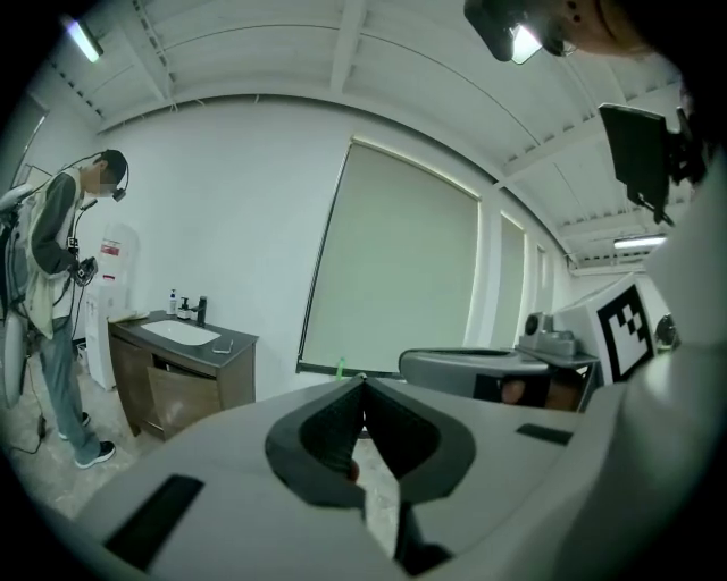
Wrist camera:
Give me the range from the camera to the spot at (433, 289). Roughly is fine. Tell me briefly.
It's 1.5 meters away.
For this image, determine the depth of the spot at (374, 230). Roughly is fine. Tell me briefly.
Around 1.4 meters.
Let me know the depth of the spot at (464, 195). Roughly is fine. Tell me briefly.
Maybe 1.6 meters.
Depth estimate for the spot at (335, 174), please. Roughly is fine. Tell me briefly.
About 1.2 meters.
